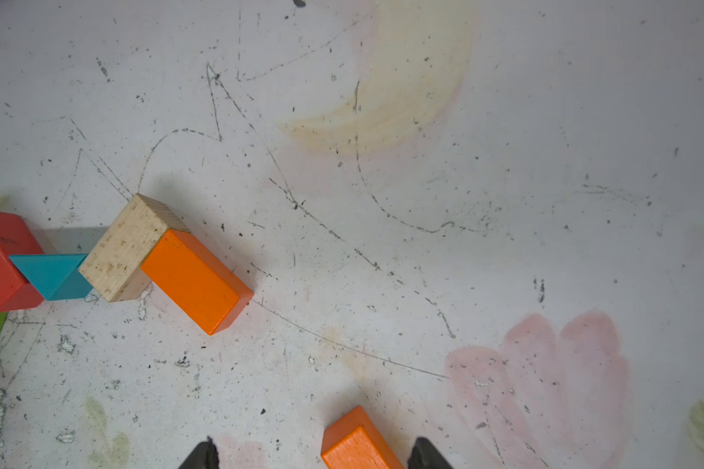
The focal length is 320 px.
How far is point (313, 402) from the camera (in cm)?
21.5
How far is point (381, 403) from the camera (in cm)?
21.0
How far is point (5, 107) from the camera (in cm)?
24.0
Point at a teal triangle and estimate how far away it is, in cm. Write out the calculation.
Location: (50, 270)
Edges: (50, 255), (52, 300)
Apparent span = sqrt((52 - 50)^2 + (300 - 255)^2) = 45 px
Real span ≈ 2.7 cm
Distance = focal length * real span / apparent span = 320 * 2.7 / 45 = 19.2 cm
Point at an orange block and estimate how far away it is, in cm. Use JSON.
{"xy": [181, 266], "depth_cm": 19.4}
